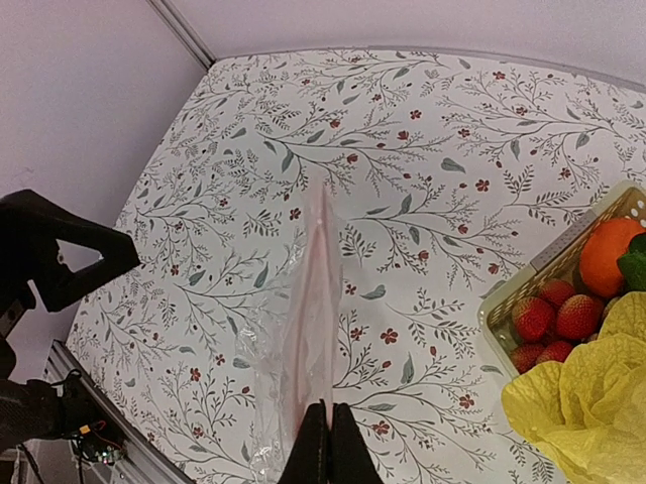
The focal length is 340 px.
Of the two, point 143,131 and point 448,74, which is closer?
point 448,74

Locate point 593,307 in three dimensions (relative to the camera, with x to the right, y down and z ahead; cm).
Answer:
(22.1, 5.5, 22.0)

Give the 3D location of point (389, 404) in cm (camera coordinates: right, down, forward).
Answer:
(6.5, 16.4, 31.4)

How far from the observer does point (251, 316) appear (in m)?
0.408

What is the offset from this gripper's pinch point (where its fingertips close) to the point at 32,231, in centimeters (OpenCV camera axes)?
(-14.1, -5.7, 3.1)

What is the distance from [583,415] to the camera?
0.164 meters

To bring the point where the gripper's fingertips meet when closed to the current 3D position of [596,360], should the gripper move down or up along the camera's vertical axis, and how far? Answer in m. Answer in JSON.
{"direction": "down", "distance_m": 0.035}

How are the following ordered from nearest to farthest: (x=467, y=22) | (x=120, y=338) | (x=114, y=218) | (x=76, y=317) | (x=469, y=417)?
(x=469, y=417), (x=467, y=22), (x=120, y=338), (x=76, y=317), (x=114, y=218)

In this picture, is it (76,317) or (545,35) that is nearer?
(545,35)

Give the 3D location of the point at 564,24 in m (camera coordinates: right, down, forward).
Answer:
(0.339, -0.304, 0.336)

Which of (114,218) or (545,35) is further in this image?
(114,218)

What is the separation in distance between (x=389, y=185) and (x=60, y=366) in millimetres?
694

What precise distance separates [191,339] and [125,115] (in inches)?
19.44

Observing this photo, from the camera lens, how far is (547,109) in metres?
0.368

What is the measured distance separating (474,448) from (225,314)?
33.0cm

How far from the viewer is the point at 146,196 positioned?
58.7 cm

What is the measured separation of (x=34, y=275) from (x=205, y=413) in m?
0.313

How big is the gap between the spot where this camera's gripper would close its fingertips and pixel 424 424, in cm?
25.6

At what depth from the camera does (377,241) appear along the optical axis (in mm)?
388

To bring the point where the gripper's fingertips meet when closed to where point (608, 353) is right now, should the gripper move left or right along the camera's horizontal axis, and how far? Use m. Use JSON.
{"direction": "right", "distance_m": 0.204}

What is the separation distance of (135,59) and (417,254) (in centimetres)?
67.3

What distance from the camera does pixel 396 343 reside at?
0.336m

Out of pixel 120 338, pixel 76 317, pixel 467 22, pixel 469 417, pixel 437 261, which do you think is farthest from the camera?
pixel 76 317

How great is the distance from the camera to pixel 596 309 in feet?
0.730

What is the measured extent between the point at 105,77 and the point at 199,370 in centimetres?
58.0

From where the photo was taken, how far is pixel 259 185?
0.486 m

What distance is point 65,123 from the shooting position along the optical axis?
19.42 inches
